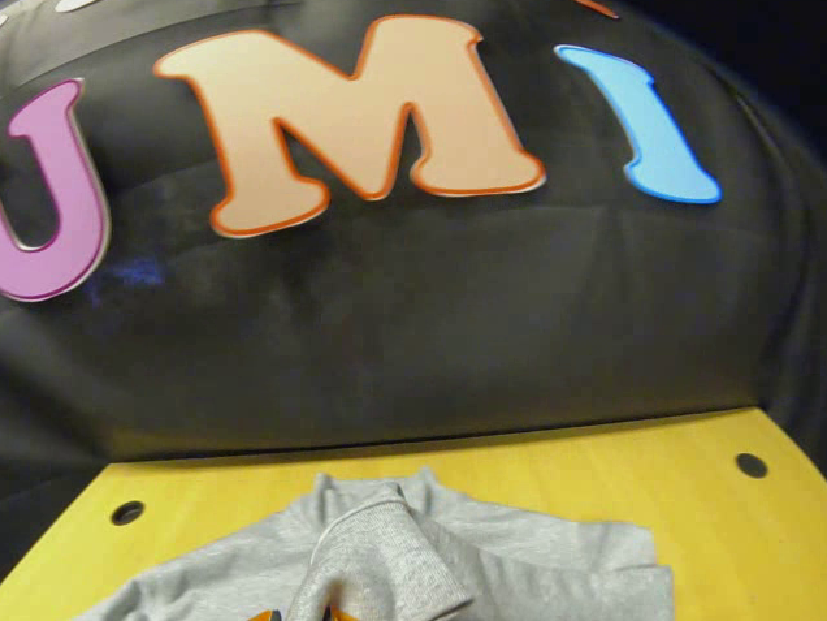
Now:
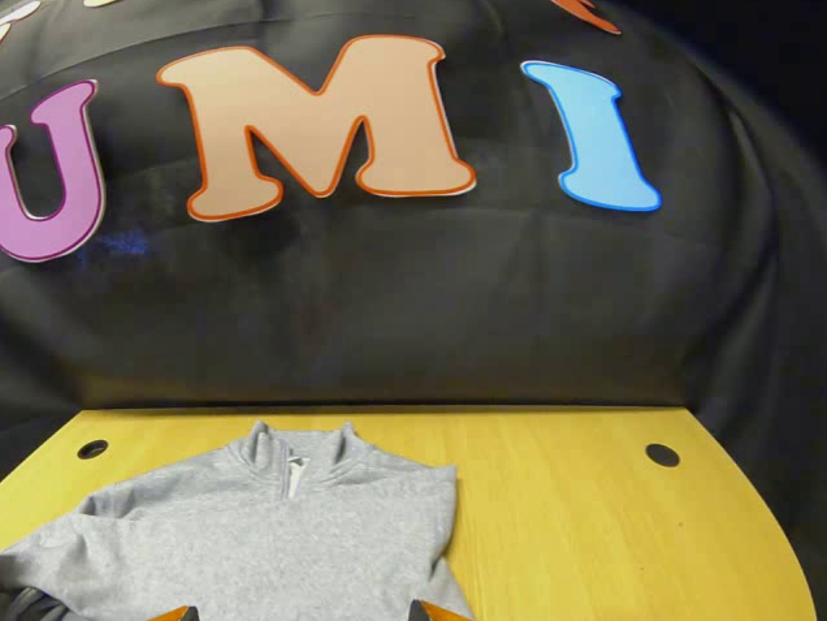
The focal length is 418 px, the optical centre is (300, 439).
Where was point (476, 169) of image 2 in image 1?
[542, 161]
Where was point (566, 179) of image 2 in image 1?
[632, 170]
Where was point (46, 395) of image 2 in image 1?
[66, 450]
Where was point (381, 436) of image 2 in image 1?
[466, 480]
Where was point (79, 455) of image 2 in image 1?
[113, 519]
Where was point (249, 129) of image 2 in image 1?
[277, 122]
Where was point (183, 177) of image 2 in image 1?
[202, 186]
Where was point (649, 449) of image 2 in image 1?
[738, 461]
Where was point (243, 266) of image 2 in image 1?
[285, 288]
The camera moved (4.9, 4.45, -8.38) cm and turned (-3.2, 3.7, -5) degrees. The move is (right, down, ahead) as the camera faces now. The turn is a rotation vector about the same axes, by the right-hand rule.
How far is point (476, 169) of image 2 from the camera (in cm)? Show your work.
Same point in image 1: (542, 161)
Lens distortion: too large to triangulate
Depth by eye ≈ 39.3 cm
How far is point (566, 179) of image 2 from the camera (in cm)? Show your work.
Same point in image 1: (632, 170)
Lens distortion: too large to triangulate
Depth by eye ≈ 37.3 cm
